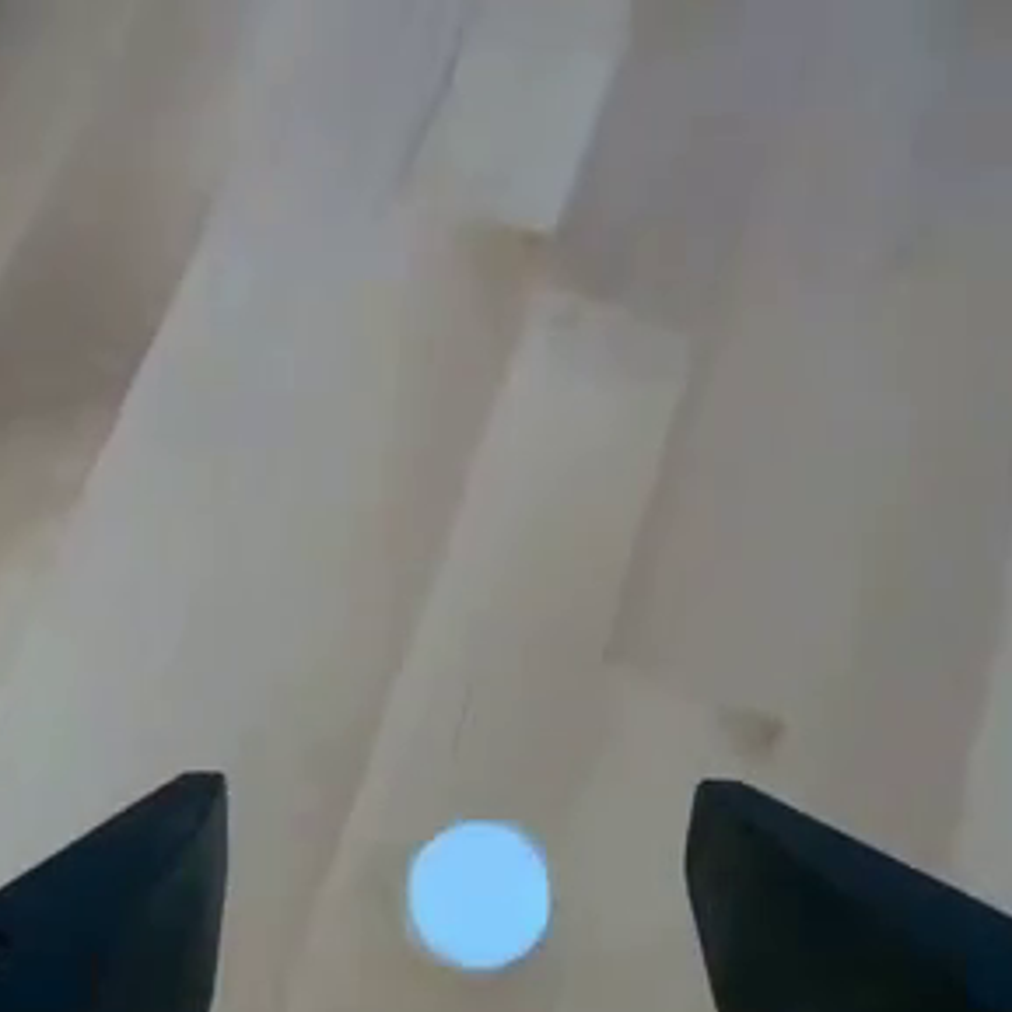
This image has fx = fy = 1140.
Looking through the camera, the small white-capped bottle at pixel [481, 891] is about 267 millimetres away.
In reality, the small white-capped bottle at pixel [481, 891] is 35 millimetres wide.
